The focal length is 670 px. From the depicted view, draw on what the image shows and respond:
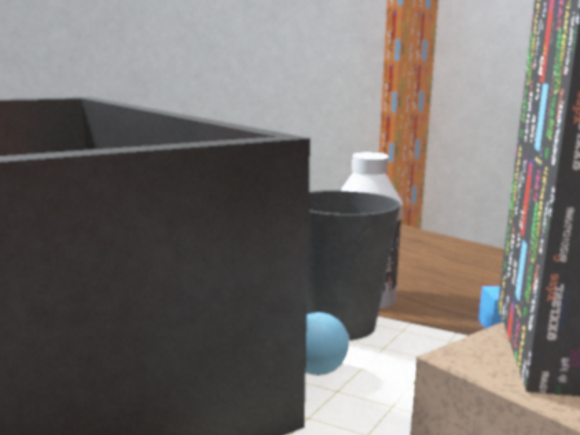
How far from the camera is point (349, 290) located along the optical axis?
49.6 cm

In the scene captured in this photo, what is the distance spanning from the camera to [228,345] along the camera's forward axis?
34.5cm

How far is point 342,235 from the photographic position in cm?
48.0

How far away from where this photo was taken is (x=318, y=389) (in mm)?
437

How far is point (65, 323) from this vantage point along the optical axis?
11.45 inches

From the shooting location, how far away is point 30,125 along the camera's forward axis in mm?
549
